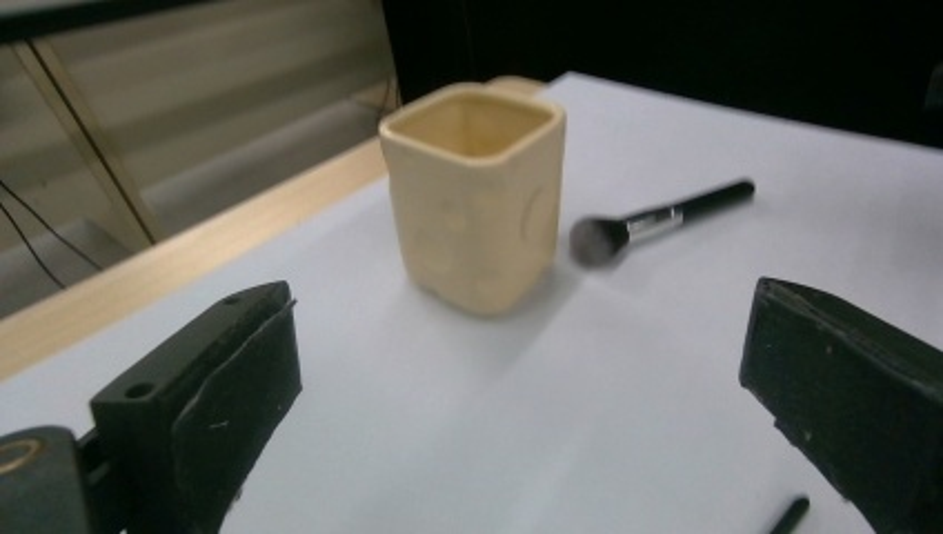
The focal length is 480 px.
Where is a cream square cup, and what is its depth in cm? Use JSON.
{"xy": [472, 139], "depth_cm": 31.2}
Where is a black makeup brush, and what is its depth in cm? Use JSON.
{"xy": [601, 236], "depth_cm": 31.5}
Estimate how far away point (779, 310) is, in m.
0.081
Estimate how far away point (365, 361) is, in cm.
27.4
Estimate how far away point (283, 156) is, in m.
1.682
